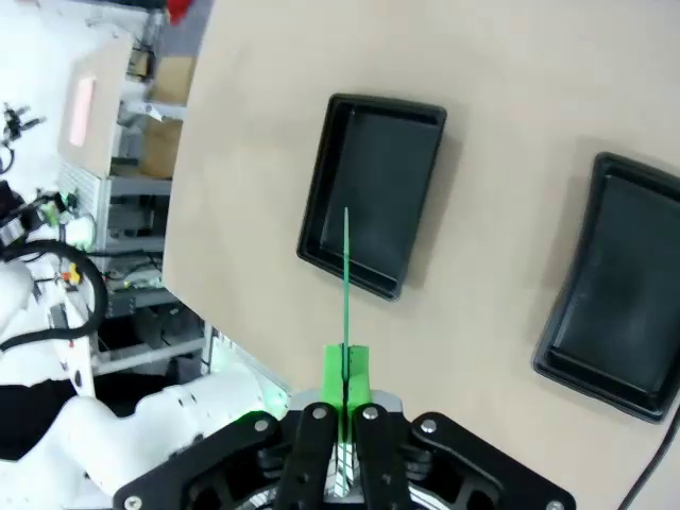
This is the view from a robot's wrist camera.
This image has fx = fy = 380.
(1) Figure out whether the surface at (192, 22) or the surface at (565, 226) is nearer the camera.
Solution: surface at (565, 226)
(2) Which lies at a shorter distance from the camera: the surface at (164, 31) or the surface at (226, 37)?
Solution: surface at (226, 37)
(3) Distance of the surface at (556, 326) from the lens? (in meters) Just the number.
Solution: 0.275
(4) What is the true 3D distance from the surface at (273, 449) to the surface at (226, 37)? (in meters) Just the number.
Solution: 0.640
(5) Find the distance between the surface at (306, 477) and the surface at (192, 22). (in meters) Just the number.
Solution: 2.885
(6) Let me know the depth of the surface at (306, 477). (in meters) Just the number.
Solution: 0.081
(7) What's the camera's distance to the surface at (273, 449)? (in meters) Just the number.
Solution: 0.095
